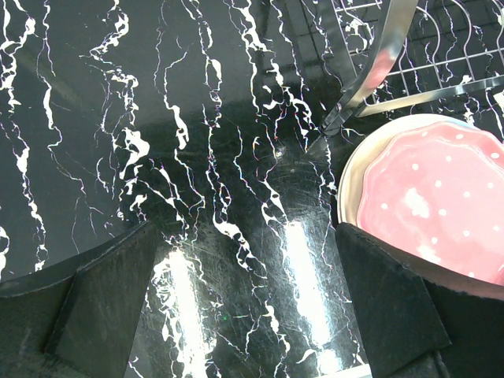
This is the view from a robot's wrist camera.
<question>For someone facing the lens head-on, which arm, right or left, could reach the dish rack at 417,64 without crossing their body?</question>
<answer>Left</answer>
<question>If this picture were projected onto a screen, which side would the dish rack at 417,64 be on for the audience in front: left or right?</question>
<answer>Right</answer>
